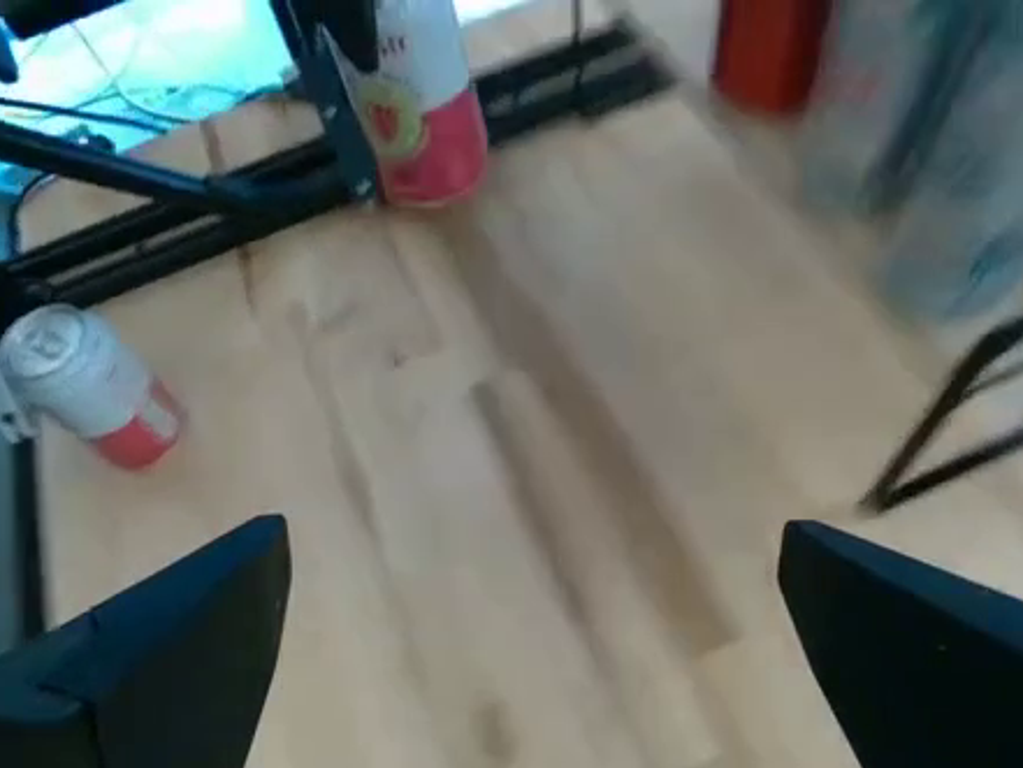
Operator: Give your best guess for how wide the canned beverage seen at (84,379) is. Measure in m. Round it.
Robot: 0.06 m
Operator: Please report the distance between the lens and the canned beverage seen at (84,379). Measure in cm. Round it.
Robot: 46 cm
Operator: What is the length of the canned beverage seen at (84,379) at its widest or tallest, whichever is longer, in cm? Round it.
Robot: 13 cm
